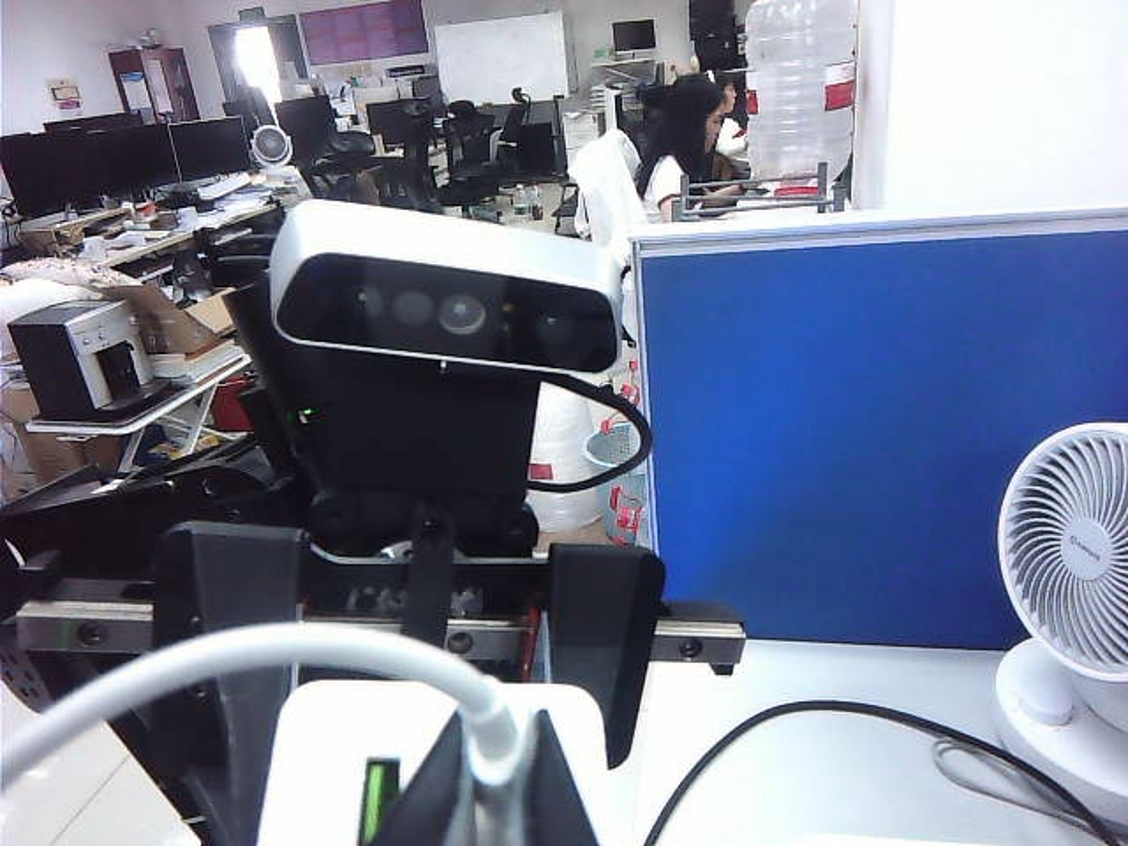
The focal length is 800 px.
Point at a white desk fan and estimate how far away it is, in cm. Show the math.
Position in the image: (1068, 564)
Opposite edges: (1061, 432), (1061, 783)
Size in the image = 783 - 432 = 351 px
Physical size: about 26.3 cm
Distance = focal length * physical size / size in the image = 800 * 26.3 / 351 = 59.9 cm
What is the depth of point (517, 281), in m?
0.171
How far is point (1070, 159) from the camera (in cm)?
137.5
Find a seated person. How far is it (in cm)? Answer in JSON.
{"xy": [693, 131], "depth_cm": 252.4}
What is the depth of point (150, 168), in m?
3.216
